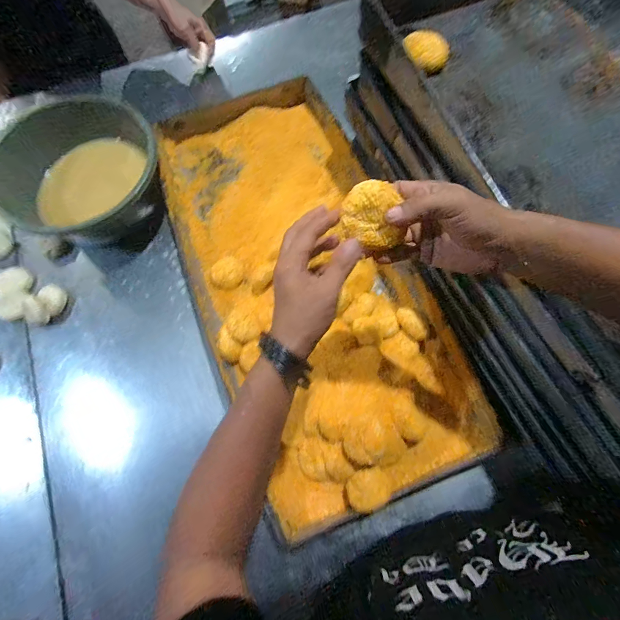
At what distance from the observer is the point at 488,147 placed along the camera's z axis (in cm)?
43.6

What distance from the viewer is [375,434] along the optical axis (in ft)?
1.414

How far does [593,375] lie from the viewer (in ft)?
1.071

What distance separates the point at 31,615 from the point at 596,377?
2.702ft

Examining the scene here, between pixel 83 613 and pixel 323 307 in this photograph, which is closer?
pixel 323 307

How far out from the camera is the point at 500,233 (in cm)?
26.4

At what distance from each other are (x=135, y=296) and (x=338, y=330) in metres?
0.397

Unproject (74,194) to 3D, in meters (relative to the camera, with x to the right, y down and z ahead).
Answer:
(-0.443, -0.218, 0.600)

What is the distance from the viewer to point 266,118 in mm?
713

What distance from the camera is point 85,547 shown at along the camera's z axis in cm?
50.2

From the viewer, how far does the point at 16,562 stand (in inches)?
19.91

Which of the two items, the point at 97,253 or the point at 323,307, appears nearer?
the point at 323,307

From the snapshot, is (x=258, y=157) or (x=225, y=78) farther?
(x=225, y=78)

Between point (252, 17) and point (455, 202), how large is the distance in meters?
2.743

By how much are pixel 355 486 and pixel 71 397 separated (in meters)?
0.522

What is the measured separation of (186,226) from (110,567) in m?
0.591

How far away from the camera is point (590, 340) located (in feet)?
1.047

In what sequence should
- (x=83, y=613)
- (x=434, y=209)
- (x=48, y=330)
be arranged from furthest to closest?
(x=48, y=330) > (x=83, y=613) > (x=434, y=209)

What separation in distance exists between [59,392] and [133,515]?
25.4cm

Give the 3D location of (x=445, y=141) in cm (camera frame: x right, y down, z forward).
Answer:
(16.7, -20.9, 39.4)

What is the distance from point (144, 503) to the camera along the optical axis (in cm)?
53.3

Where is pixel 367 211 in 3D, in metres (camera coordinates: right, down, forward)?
(0.051, -0.088, 0.285)

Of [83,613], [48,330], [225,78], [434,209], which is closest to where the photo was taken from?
[434,209]
